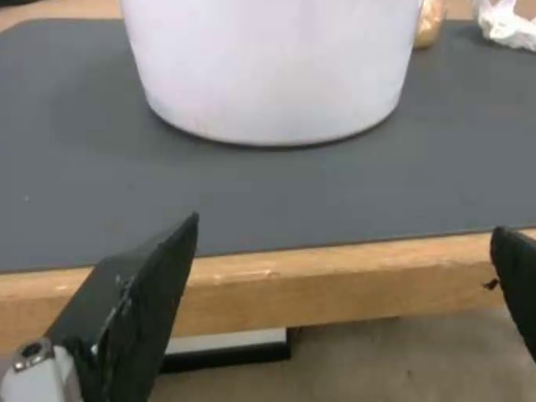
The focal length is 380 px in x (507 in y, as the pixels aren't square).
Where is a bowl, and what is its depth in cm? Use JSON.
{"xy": [271, 39], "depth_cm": 19.3}
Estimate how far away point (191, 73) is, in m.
0.211
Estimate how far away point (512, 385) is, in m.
1.065
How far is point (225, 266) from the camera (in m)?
0.159
